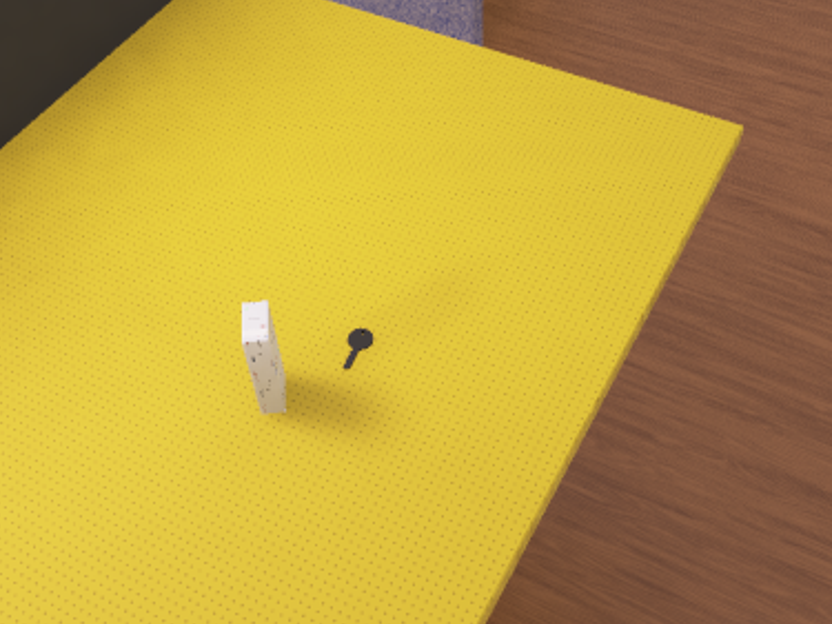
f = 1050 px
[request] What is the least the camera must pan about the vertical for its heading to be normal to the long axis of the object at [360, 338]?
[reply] 78°
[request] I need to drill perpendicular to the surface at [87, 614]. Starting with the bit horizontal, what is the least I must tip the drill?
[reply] 90°
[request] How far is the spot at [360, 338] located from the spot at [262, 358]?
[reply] 0.152 m
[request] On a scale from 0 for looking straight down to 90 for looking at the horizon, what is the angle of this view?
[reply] 39°
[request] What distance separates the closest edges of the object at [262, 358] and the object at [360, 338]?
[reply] 0.061 m
